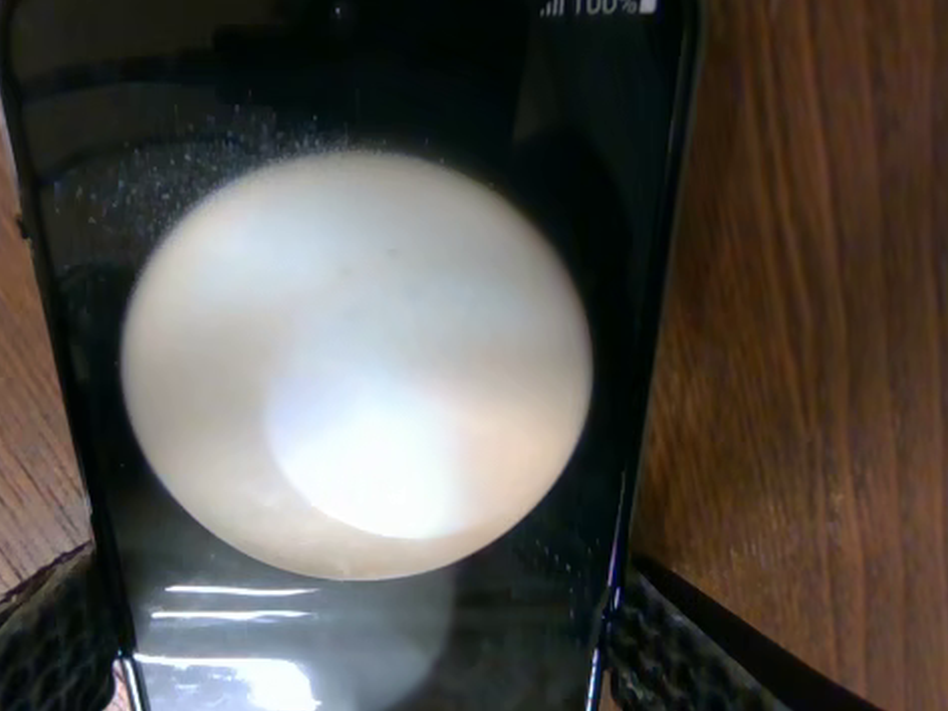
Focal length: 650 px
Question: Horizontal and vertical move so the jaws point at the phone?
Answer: left 2.1 cm, then up 6.7 cm

